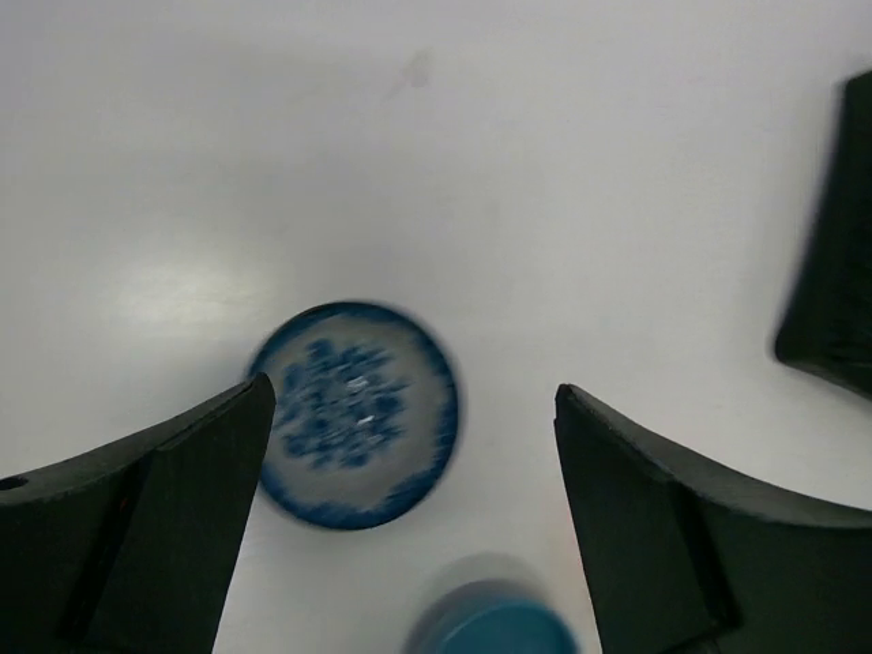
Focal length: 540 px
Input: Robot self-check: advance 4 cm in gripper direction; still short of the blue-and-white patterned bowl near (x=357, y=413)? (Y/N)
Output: Y
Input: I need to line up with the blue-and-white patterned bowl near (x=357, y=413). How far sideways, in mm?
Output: left 40
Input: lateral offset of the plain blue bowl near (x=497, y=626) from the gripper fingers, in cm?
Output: right 4.8
